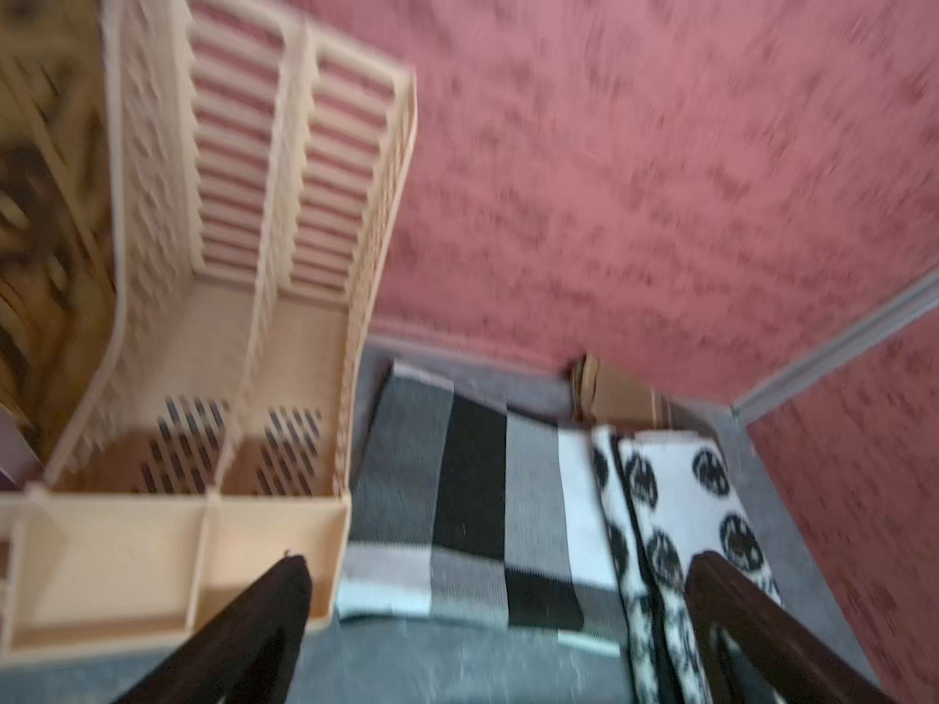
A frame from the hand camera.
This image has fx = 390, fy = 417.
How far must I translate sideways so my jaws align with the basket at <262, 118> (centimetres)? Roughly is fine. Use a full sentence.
The horizontal offset in the image from the tool tip to the basket at <262, 118> is 19 centimetres to the left.
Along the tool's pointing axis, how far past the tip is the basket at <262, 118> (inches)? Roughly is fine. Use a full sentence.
The gripper's remaining advance to be level with the basket at <262, 118> is 12 inches.
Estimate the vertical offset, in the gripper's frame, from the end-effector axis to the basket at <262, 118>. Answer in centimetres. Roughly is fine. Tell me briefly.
Move 10 centimetres up.
